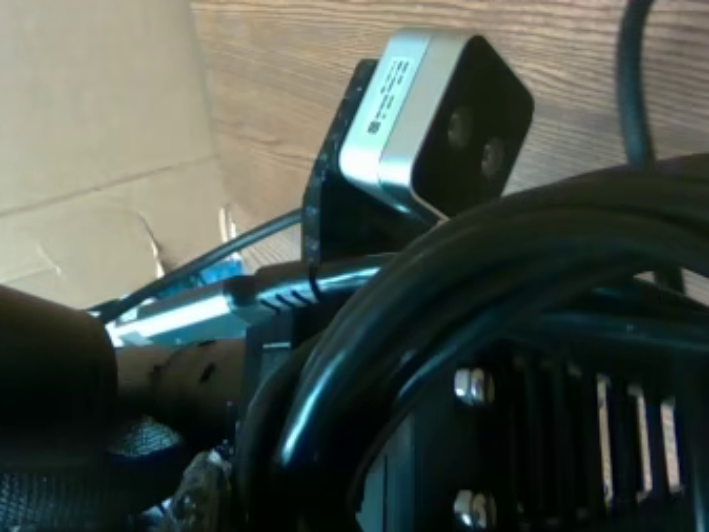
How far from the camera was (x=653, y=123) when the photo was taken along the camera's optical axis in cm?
33.3

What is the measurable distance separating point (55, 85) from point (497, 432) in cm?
74.5

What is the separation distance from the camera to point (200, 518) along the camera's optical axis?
0.071m

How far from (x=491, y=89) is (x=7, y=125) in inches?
27.57

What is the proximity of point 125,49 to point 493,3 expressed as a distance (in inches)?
20.31

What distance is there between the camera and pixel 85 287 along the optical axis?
83.0 centimetres

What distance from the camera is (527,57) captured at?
383mm

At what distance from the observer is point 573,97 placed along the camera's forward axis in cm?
36.6

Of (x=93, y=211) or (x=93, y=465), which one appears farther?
(x=93, y=211)

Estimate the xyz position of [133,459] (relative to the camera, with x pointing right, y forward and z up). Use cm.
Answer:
(-5.7, 17.1, -5.0)

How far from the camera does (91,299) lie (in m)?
0.839

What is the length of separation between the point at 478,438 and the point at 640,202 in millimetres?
48

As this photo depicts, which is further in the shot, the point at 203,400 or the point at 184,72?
the point at 184,72

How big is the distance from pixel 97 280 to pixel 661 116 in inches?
27.33

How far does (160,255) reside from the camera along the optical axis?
87.2 centimetres

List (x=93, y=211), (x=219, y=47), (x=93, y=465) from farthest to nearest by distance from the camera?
(x=93, y=211)
(x=219, y=47)
(x=93, y=465)

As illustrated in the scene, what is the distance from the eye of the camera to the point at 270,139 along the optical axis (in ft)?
2.327

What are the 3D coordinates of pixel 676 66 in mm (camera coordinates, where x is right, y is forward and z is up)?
(141, 313, 89)

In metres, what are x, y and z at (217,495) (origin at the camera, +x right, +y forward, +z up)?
(-0.016, 0.077, -0.026)

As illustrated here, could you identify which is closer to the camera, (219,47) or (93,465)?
(93,465)

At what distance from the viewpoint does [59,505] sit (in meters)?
0.157

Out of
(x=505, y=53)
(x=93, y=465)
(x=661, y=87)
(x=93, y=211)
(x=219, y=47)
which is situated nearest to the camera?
(x=93, y=465)

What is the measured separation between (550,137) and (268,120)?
375 millimetres
